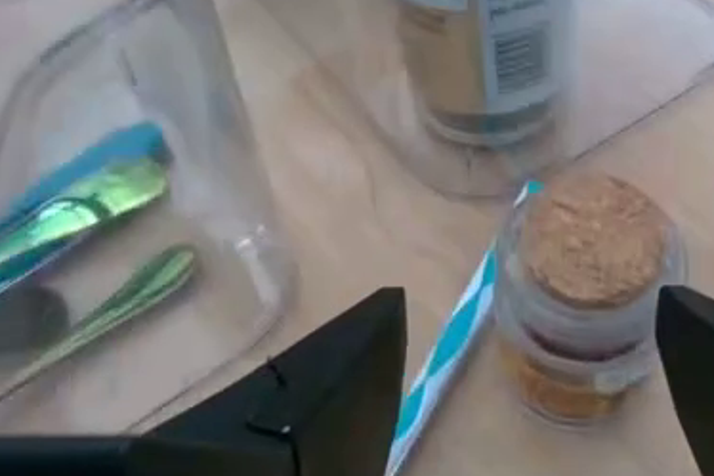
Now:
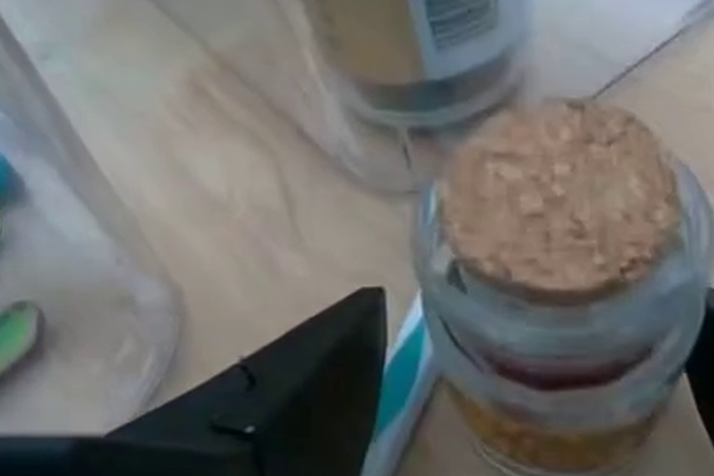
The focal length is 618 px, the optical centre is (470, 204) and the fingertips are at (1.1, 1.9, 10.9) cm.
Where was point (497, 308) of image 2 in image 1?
[536, 298]
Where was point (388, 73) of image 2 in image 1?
[462, 106]
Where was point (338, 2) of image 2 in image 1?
[432, 53]
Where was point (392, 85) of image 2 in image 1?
[463, 114]
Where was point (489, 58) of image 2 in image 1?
[536, 102]
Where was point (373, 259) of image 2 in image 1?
[433, 242]
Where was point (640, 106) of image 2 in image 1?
[649, 145]
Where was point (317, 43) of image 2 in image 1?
[406, 75]
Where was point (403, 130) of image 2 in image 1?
[469, 149]
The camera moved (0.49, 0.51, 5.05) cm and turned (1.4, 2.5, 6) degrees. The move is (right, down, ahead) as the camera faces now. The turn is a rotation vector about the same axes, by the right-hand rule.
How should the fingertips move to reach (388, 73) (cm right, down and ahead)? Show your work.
Same point in image 1: (462, 106)
Lens distortion: small
Without the rotation = (462, 106) rotated by (-1.4, -2.5, -6) degrees = (426, 124)
Disparity in y = 124 - 73 = 51 px
Pixels from centre = 124 - 204 = -80 px
Depth = (focal length * move down - pixels from centre * move ahead) / disparity = (618 * 0.51 - (-80) * 5.05) / 51 = (315.18 - (-404)) / 51 = 719.18 / 51 = 14.1 cm
Right of the camera = (x - centre x) * depth / focal length = (388 - 470) * 14.1 / 618 = -1.9 cm
Down from the camera = (y - centre y) * depth / focal length = (73 - 204) * 14.1 / 618 = -3.0 cm
From the fingertips = (right, down, depth) - fingertips = (-1.9, -3.0, 14.1) - (1.1, 1.9, 10.9) = (-3.0, -4.9, 3.2) cm
If I closed now, would that point be between the fingertips? no
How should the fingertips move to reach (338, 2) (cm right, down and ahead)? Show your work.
Same point in image 1: (432, 53)
Lens distortion: small
Without the rotation = (432, 53) rotated by (-1.4, -2.5, -6) degrees = (390, 74)
Disparity in y = 74 - 2 = 72 px
Pixels from centre = 74 - 204 = -130 px
Depth = (focal length * move down - pixels from centre * move ahead) / disparity = (618 * 0.51 - (-130) * 5.05) / 72 = (315.18 - (-656.5)) / 72 = 971.68 / 72 = 13.5 cm
Right of the camera = (x - centre x) * depth / focal length = (338 - 470) * 13.5 / 618 = -2.9 cm
Down from the camera = (y - centre y) * depth / focal length = (2 - 204) * 13.5 / 618 = -4.4 cm
From the fingertips = (right, down, depth) - fingertips = (-2.9, -4.4, 13.5) - (1.1, 1.9, 10.9) = (-4.0, -6.3, 2.6) cm
If I closed now, would that point be between the fingertips? no
